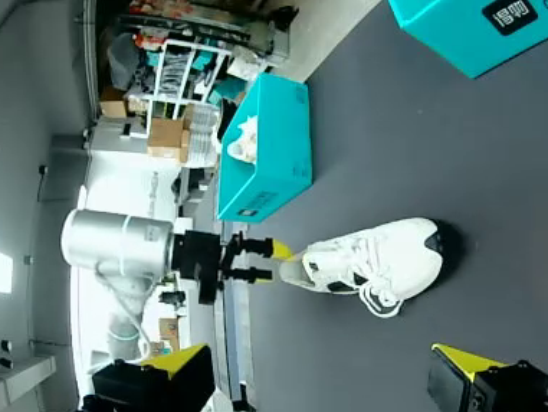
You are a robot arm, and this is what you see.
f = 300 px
depth from camera for the sneaker seen at (381, 260) 1.2 feet
Tell me which of the spot at pixel (511, 346) and the spot at pixel (189, 202) is more distant from the lens. the spot at pixel (189, 202)
Between the spot at pixel (189, 202) and the sneaker seen at (381, 260), how far is it? 14.0 feet
Depth reading at the spot at pixel (196, 154)? 9.7 feet
Looking at this photo, is the spot at pixel (130, 203) or the spot at pixel (179, 61) farther from where the picture was taken? the spot at pixel (130, 203)
Would you say the spot at pixel (134, 71) or the spot at pixel (245, 395) is farther from the camera? the spot at pixel (134, 71)
What distance is there between the spot at pixel (196, 154) and the spot at pixel (134, 71)? 4.9 feet
Using depth, how far is the spot at pixel (179, 61) from the spot at pixel (245, 395)? 11.5 feet
